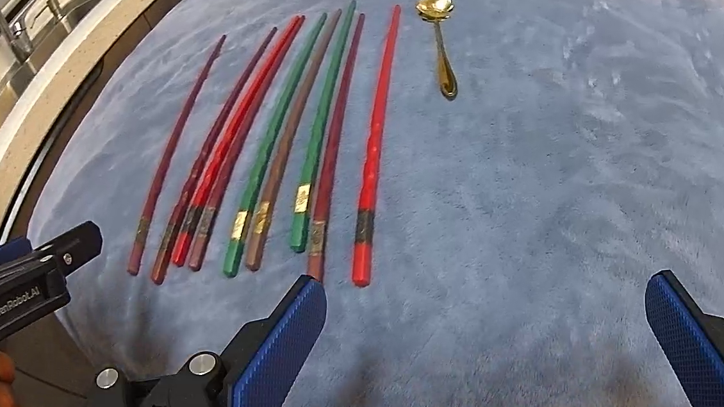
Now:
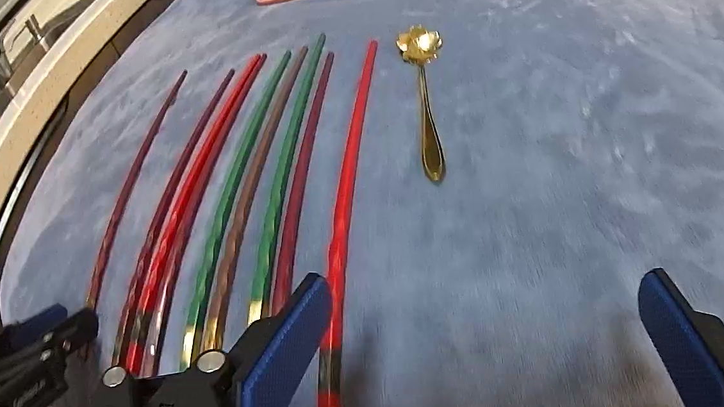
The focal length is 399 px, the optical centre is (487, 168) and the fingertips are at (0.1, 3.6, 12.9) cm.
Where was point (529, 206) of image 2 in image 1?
[524, 115]
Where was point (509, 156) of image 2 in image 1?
[507, 82]
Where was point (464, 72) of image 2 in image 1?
[472, 27]
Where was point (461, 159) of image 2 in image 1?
[470, 84]
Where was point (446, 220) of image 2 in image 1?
[459, 124]
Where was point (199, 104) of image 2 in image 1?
[245, 54]
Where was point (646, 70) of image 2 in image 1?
[616, 29]
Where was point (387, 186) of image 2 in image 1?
[412, 103]
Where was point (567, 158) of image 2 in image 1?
[553, 85]
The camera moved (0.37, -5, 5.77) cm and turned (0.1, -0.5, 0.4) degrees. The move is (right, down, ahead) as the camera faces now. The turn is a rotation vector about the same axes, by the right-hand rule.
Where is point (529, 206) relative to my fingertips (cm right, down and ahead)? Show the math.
Match in image 1: (524, 115)
Lens distortion: small
Without the rotation = (524, 115) rotated by (-0.1, 0.5, -0.4) degrees = (527, 115)
Disparity in y = 115 - 206 = -91 px
Pixels from centre = 115 - 168 = -53 px
Depth = (focal length * move down - pixels from centre * move ahead) / disparity = (399 * (-5) - (-53) * 5.77) / (-91) = (-1995 - (-305.81)) / (-91) = -1689.19 / (-91) = 18.6 cm
Right of the camera = (x - centre x) * depth / focal length = (529 - 487) * 18.6 / 399 = 2.0 cm
Down from the camera = (y - centre y) * depth / focal length = (206 - 168) * 18.6 / 399 = 1.8 cm
From the fingertips = (right, down, depth) - fingertips = (2.0, 1.8, 18.6) - (0.1, 3.6, 12.9) = (1.9, -1.8, 5.7) cm
Would closing now pinch that exact spot? no
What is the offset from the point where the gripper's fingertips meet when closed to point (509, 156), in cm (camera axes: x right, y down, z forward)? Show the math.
Match in image 1: (507, 82)
Lens distortion: small
Without the rotation = (507, 82) rotated by (-0.1, 0.5, -0.4) degrees = (510, 83)
Disparity in y = 83 - 156 = -73 px
Pixels from centre = 83 - 168 = -85 px
Depth = (focal length * move down - pixels from centre * move ahead) / disparity = (399 * (-5) - (-85) * 5.77) / (-73) = (-1995 - (-490.45)) / (-73) = -1504.55 / (-73) = 20.6 cm
Right of the camera = (x - centre x) * depth / focal length = (509 - 487) * 20.6 / 399 = 1.1 cm
Down from the camera = (y - centre y) * depth / focal length = (156 - 168) * 20.6 / 399 = -0.6 cm
From the fingertips = (right, down, depth) - fingertips = (1.1, -0.6, 20.6) - (0.1, 3.6, 12.9) = (1.0, -4.2, 7.7) cm
Would closing now pinch that exact spot? no
